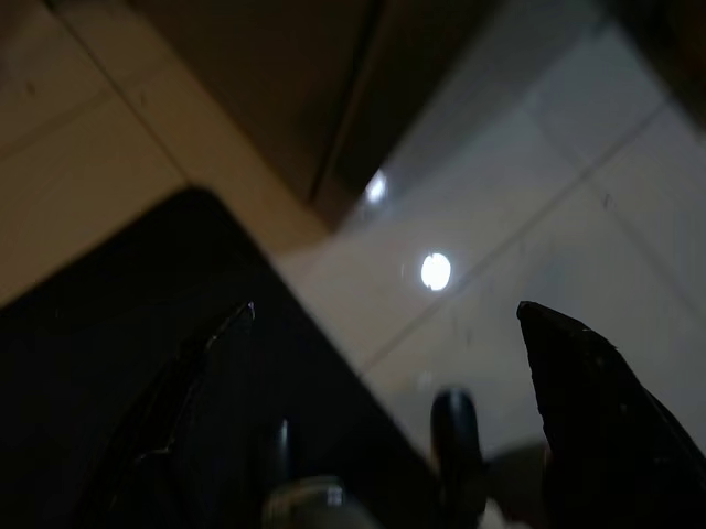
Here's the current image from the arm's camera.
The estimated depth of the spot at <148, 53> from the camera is 811 millimetres.
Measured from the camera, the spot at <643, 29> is 920 millimetres away.
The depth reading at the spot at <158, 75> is 805 millimetres.
